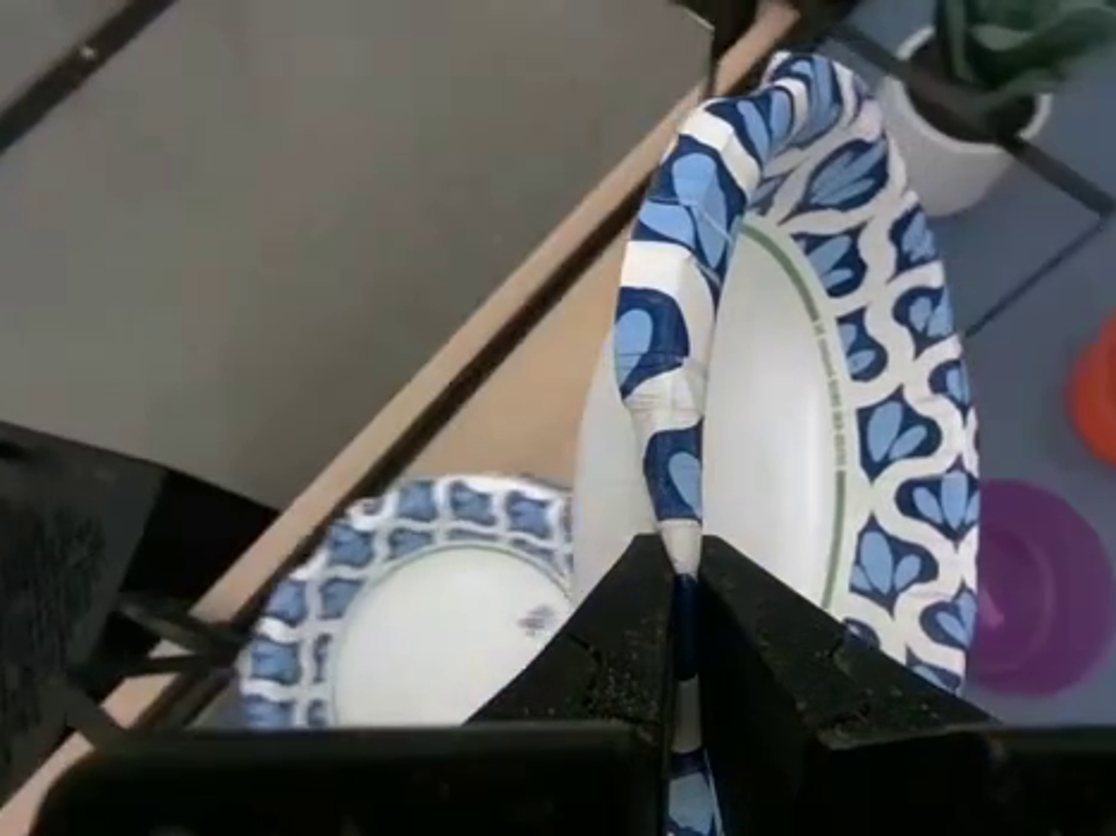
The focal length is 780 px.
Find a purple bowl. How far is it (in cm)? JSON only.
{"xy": [1045, 629], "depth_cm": 46.3}
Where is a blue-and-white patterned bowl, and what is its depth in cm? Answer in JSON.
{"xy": [419, 607], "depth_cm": 37.7}
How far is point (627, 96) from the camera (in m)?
1.713
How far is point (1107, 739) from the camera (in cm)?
3.5
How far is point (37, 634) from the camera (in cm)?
74.1
